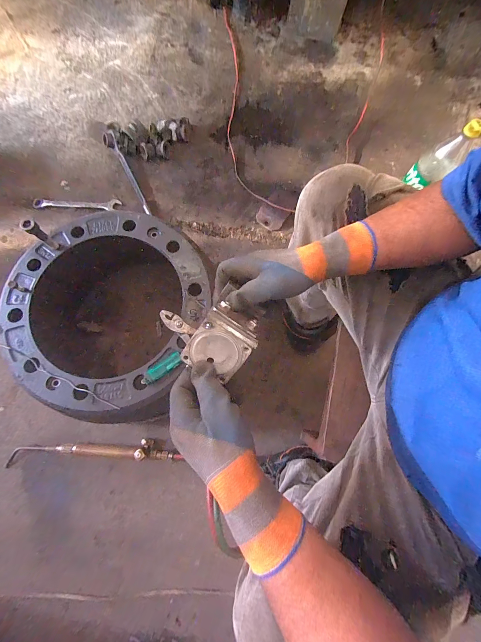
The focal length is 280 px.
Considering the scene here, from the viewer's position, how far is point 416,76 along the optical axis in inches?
41.29

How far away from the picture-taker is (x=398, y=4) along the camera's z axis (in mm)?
992

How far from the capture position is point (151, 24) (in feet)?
3.392

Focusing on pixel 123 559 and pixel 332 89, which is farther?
pixel 332 89

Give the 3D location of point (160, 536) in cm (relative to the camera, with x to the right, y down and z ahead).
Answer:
(-18.7, 50.6, 64.7)

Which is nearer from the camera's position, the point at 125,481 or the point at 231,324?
the point at 231,324

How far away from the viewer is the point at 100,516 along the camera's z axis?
64.9cm

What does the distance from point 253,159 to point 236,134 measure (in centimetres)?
11.8

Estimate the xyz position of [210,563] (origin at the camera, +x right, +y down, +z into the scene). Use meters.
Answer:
(-0.068, 0.556, 0.632)

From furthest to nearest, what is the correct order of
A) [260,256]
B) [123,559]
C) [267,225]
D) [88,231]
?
[267,225]
[123,559]
[88,231]
[260,256]

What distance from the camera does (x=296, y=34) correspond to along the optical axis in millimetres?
1094

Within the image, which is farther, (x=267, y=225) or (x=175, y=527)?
(x=267, y=225)

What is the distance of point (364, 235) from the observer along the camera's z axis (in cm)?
31.6

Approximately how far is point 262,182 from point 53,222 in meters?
0.659

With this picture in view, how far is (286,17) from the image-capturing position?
41.68 inches

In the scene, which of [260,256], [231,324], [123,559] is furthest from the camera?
[123,559]

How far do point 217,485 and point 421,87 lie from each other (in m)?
1.464

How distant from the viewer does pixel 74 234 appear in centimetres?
54.4

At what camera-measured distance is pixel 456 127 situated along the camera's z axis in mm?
944

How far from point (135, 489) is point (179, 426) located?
0.559 m

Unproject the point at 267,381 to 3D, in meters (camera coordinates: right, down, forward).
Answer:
(0.077, 0.170, 0.768)

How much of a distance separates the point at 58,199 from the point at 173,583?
1.073 metres

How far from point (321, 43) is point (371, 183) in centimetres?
119.8
